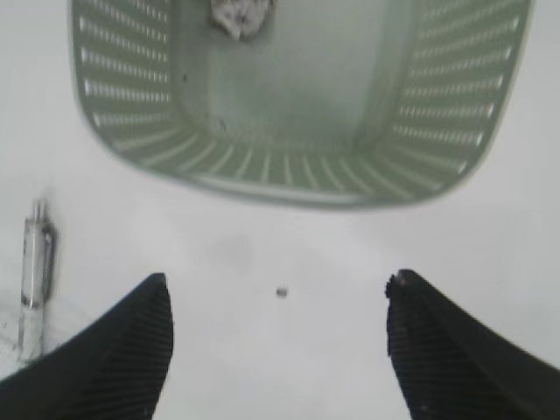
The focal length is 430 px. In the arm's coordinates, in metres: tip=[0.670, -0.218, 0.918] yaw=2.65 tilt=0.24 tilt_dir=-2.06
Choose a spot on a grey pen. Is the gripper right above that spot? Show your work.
Grey pen: pixel (39, 242)
Spot straight below the gripper: (272, 196)
Offset right in the picture ≈ -0.129 m
Offset up in the picture ≈ -0.024 m
Picture right, in the arm's axes = (cos(yaw), sin(yaw)) = (cos(2.65), sin(2.65)) = (-0.882, 0.472)
Picture up, in the arm's axes = (-sin(yaw), cos(yaw)) = (-0.472, -0.882)
Move = offset right · picture right + offset up · picture up = -0.129 · (-0.882, 0.472) + (-0.024) · (-0.472, -0.882) = (0.125, -0.040) m
Goal = tip + move = (0.670, -0.218) + (0.125, -0.040) = (0.795, -0.258) m
Length of the move = √(0.125² + (-0.040)²) = 0.131 m
Lined up (within 0.02 m)? 0.131 ≥ 0.02, so no
